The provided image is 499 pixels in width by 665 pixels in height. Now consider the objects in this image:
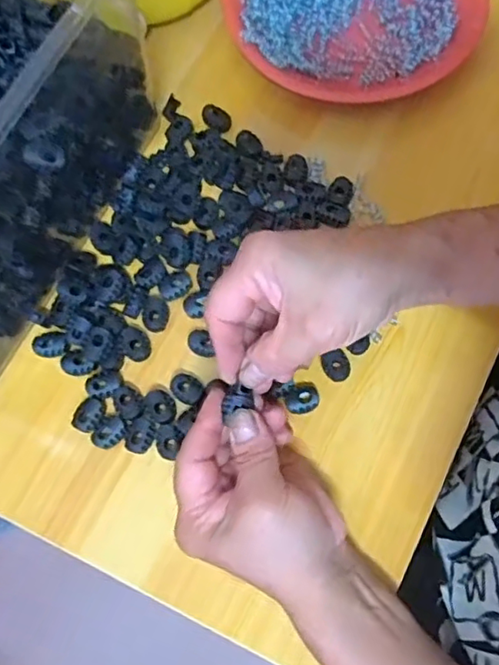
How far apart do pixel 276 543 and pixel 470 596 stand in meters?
0.13

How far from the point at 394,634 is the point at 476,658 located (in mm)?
60

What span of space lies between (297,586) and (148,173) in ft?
0.98

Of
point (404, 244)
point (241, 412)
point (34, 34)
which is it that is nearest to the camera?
point (404, 244)

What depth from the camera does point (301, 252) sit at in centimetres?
27.7

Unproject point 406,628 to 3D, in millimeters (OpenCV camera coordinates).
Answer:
(86, 161, 301)

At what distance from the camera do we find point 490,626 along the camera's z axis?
0.31 m

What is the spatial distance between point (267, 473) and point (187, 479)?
0.04 metres

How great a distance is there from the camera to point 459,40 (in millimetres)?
430

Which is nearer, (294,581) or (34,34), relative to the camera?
(294,581)

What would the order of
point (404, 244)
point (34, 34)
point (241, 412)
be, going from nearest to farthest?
point (404, 244), point (241, 412), point (34, 34)

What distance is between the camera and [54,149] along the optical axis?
0.37 meters

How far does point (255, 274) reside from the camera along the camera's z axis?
287mm

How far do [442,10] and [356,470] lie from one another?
36.1 centimetres

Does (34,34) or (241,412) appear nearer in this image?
(241,412)

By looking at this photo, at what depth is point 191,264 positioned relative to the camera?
16.36 inches

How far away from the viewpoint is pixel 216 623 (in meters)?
0.34

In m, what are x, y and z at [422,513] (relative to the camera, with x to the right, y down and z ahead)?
(0.111, 0.115, 0.354)

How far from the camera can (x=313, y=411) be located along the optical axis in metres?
0.37

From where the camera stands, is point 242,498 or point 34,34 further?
point 34,34

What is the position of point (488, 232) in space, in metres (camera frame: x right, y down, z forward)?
(0.121, -0.050, 0.283)

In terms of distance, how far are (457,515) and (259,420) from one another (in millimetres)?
150

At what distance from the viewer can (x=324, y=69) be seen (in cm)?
45.1
